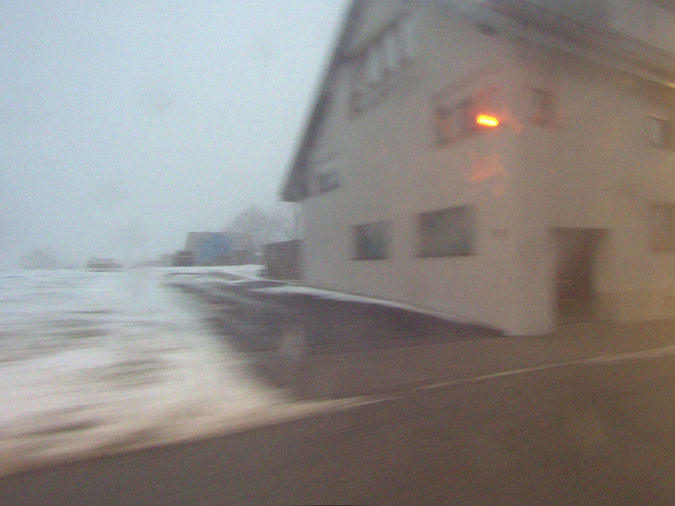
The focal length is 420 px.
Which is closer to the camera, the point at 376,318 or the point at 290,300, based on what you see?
the point at 376,318

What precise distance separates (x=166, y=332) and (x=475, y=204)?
6726 millimetres

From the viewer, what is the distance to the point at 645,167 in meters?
10.8

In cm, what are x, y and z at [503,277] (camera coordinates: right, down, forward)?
(341, 49, 855)

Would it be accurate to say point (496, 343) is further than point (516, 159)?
No

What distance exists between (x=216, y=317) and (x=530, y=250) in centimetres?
693

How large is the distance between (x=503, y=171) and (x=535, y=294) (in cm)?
248

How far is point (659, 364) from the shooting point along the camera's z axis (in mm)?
6340

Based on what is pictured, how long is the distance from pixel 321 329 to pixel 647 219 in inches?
392

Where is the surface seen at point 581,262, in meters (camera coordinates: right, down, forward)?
(5.92, 0.23, 10.14)

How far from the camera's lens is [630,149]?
34.4 ft

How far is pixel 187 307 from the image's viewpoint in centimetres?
1153

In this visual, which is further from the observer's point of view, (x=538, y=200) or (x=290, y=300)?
(x=290, y=300)

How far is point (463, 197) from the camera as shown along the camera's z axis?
9.46m

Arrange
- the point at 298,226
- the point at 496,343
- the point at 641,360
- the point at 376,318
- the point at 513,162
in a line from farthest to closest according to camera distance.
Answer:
1. the point at 298,226
2. the point at 376,318
3. the point at 513,162
4. the point at 496,343
5. the point at 641,360

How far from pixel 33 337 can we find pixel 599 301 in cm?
1142

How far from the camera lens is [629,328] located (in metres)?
9.12

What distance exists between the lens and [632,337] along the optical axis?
827cm

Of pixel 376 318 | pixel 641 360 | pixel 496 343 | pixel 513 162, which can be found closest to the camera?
pixel 641 360

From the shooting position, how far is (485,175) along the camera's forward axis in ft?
29.3

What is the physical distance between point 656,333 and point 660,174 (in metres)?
4.67

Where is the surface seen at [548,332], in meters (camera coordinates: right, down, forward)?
(4.32, 1.56, 8.55)

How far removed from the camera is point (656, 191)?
36.1 feet
